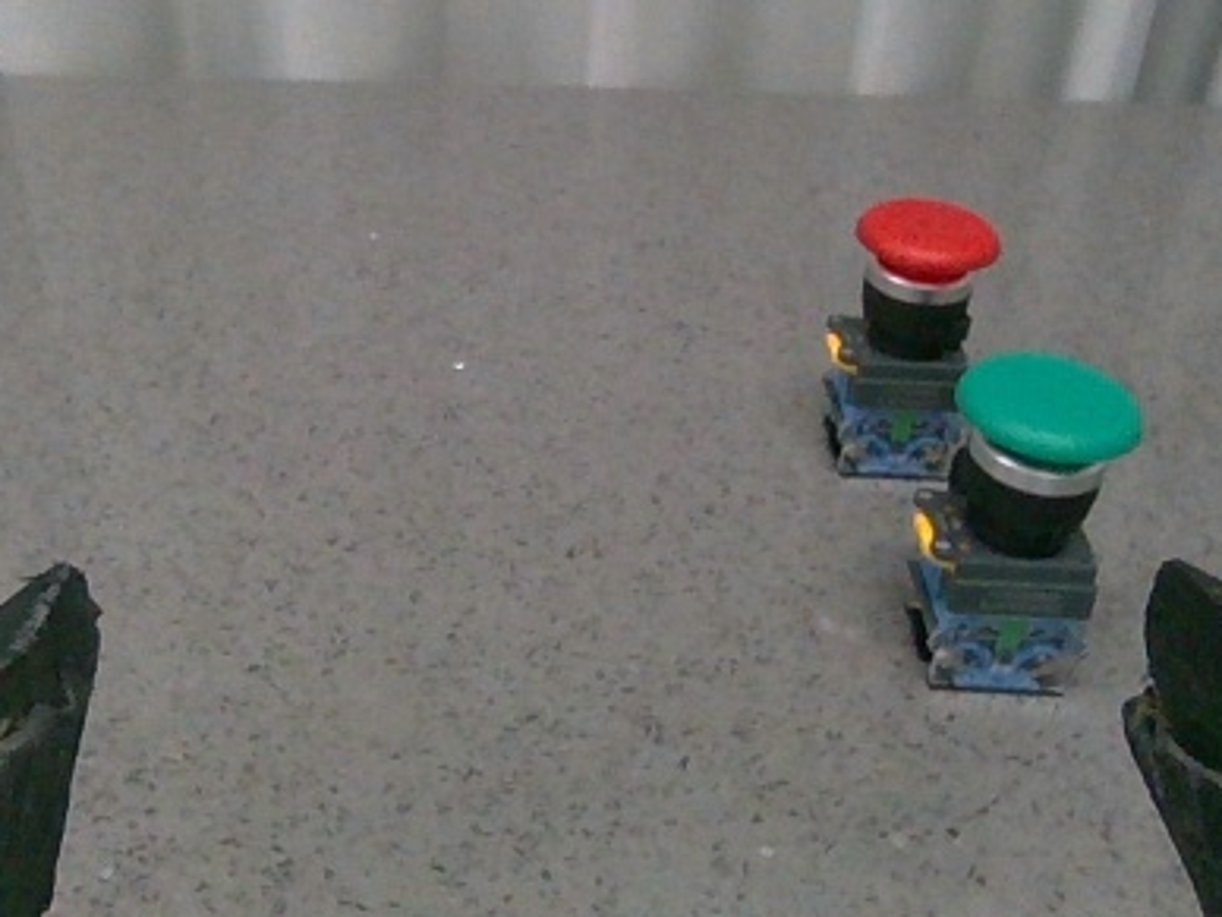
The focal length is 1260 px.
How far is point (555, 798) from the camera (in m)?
0.263
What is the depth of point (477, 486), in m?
0.356
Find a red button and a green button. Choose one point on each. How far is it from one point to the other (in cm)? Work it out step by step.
Red button: pixel (933, 241), depth ≈ 33.5 cm
Green button: pixel (1050, 411), depth ≈ 26.4 cm
Gap in the image plane ≈ 4.0 cm
Depth gap = 33.5 - 26.4 = 7.1 cm
Distance = sqrt(gap in the image plane^2 + depth gap^2) = sqrt(4.0^2 + 7.1^2) = 8.1 cm
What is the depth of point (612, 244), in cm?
49.7
